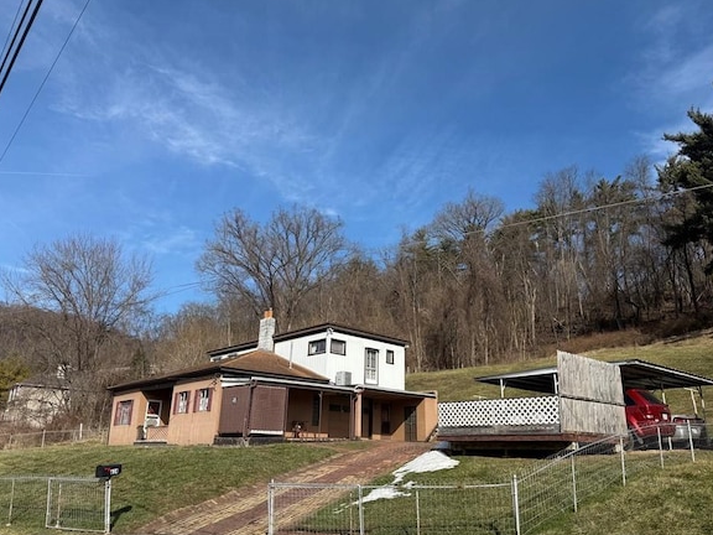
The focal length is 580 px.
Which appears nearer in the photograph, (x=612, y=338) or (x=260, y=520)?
(x=260, y=520)

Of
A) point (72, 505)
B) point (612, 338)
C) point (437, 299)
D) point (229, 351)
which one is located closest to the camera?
point (72, 505)

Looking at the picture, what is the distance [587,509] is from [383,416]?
2365cm

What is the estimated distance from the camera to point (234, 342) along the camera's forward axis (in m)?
57.0

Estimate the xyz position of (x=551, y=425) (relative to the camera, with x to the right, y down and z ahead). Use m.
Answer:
(5.17, 4.18, 15.19)

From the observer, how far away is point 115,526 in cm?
1359

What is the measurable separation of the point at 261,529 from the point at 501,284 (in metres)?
44.1

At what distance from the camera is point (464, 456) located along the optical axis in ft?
56.9

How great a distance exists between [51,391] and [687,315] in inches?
2107

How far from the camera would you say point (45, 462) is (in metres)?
25.8

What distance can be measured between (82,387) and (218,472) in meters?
36.1

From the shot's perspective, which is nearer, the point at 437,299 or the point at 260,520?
the point at 260,520

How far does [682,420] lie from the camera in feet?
56.5

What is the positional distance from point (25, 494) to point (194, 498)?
6.77m

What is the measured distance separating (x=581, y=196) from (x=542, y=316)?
12.9 meters

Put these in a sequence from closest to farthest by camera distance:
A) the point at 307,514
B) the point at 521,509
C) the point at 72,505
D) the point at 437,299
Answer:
the point at 521,509 → the point at 307,514 → the point at 72,505 → the point at 437,299

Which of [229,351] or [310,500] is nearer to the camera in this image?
[310,500]

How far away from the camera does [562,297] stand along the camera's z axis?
54.5 meters

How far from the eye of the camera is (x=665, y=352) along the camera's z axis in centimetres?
3600

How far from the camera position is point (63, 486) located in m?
18.8

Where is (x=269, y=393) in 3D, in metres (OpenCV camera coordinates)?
(-3.75, 5.42, 24.95)

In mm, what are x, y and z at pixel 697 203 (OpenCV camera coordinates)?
(24073, -4492, 40349)

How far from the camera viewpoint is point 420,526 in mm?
10495
